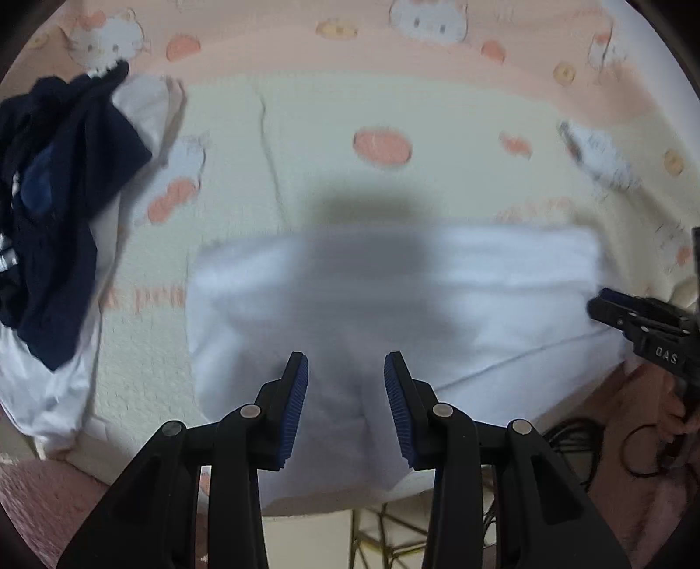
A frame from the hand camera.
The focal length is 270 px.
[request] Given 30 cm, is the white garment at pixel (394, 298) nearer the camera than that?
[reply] Yes
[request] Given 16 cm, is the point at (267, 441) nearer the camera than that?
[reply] Yes
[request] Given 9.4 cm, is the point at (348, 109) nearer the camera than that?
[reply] No
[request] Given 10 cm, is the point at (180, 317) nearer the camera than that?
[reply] No
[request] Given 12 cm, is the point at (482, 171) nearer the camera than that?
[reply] No
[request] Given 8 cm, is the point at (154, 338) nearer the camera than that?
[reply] No
